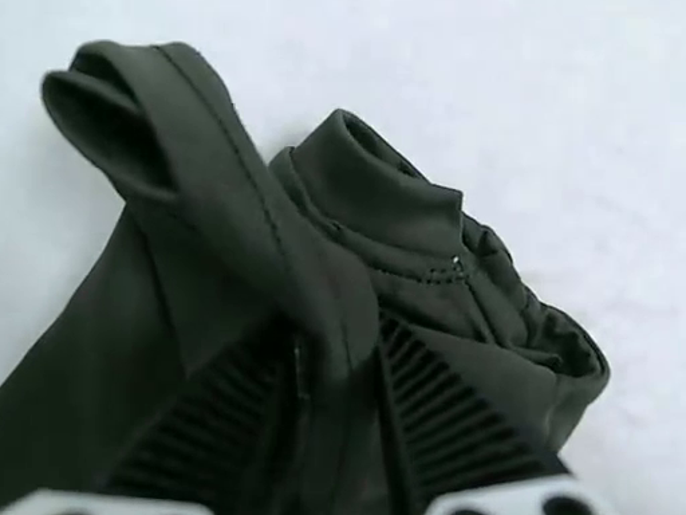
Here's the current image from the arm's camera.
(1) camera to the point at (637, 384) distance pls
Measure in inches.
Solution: ~7.1in.
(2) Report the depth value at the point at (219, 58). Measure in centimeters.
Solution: ~19.6cm.
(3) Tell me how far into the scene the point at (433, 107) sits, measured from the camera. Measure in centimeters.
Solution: ~18.8cm.
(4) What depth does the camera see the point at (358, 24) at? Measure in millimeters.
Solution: ~191mm.
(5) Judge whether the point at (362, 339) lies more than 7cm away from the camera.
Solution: Yep.
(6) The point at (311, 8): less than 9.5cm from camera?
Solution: Nope.
